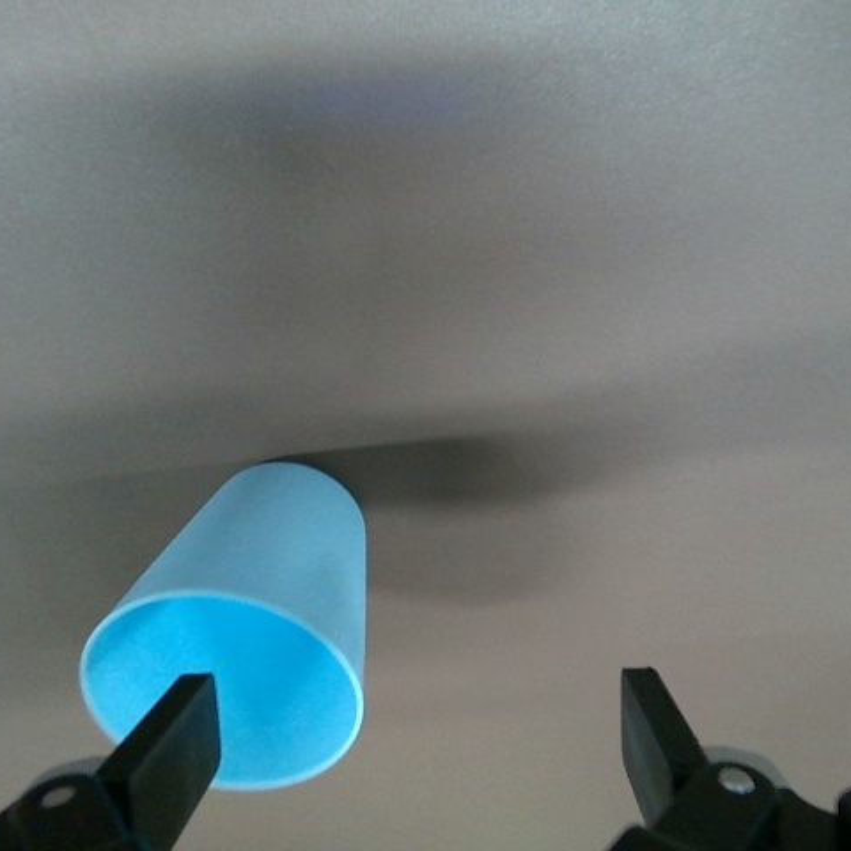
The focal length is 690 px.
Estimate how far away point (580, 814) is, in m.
0.344
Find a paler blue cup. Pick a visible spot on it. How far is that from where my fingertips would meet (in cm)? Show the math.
Where the fingertips would meet: pixel (422, 678), depth ≈ 16.4 cm
Paler blue cup: pixel (252, 601), depth ≈ 17.3 cm
Forward = object depth - fingertip depth = 17.3 - 16.4 = 0.9 cm
Right of the fingertips ≈ -4.3 cm
Down from the fingertips ≈ -1.6 cm
Distance = √(forward² + right² + down²) = √(0.9² + (-4.3)² + (-1.6)²) = 4.7 cm
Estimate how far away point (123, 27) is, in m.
0.184
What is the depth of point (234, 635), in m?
0.237
